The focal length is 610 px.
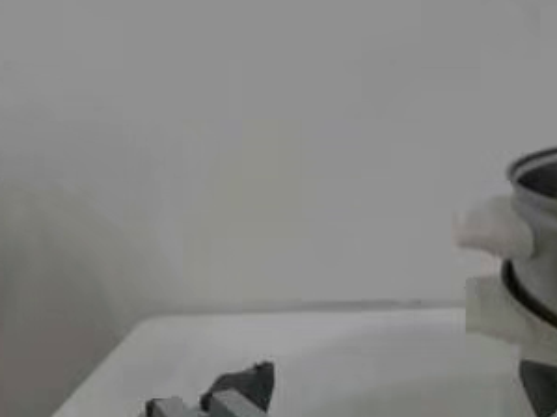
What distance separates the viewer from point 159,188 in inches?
29.80

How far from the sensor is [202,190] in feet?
2.450

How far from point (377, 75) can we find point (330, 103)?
0.198ft

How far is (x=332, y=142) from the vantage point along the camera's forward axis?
70.0 cm

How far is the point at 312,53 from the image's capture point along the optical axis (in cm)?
67.8

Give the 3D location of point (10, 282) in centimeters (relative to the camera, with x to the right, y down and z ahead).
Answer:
(-33.7, 9.5, 82.9)

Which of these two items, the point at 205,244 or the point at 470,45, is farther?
the point at 205,244

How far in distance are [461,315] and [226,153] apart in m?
0.333

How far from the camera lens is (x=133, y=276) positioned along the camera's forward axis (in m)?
0.794

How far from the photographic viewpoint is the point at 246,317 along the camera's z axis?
0.751 m

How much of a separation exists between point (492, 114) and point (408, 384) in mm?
307

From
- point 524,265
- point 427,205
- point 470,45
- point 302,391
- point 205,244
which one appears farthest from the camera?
point 205,244

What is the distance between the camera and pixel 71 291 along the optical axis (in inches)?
32.13

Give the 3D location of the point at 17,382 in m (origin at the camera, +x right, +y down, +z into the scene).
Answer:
(-0.346, 0.235, 0.869)

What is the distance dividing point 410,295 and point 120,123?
1.303ft

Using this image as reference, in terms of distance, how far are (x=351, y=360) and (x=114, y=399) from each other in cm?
23.1

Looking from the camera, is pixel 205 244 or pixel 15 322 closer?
pixel 205 244

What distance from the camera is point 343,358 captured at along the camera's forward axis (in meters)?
0.627

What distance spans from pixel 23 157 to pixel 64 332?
0.752ft

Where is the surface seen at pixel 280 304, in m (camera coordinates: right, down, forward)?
(0.004, 0.119, 0.765)

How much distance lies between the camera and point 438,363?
59.2cm

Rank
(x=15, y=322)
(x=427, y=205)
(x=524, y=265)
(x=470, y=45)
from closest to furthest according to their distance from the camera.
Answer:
(x=524, y=265) < (x=470, y=45) < (x=427, y=205) < (x=15, y=322)
